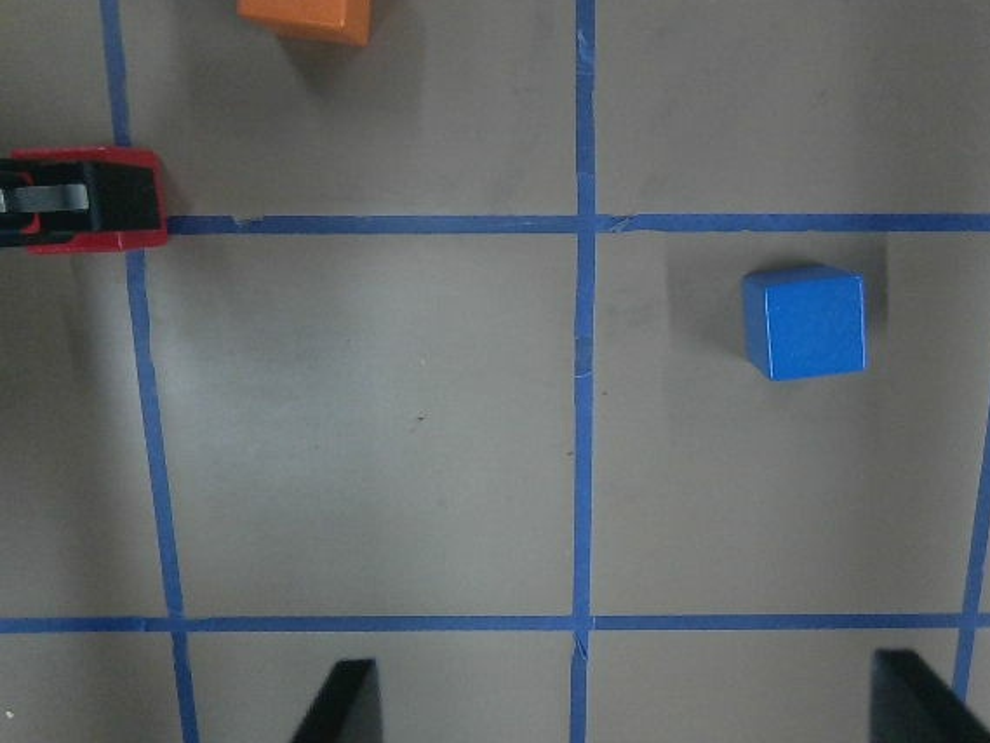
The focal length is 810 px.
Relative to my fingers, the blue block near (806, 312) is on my right.
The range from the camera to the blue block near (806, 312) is 0.403 meters.
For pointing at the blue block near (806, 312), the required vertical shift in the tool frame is up.
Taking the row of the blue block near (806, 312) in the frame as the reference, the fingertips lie below it.
